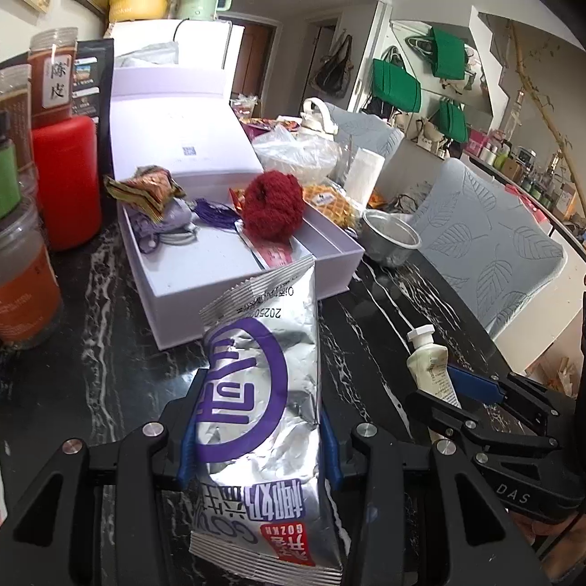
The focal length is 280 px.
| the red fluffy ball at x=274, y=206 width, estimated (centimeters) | 7.3 |
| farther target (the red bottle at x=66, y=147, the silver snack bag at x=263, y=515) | red bottle |
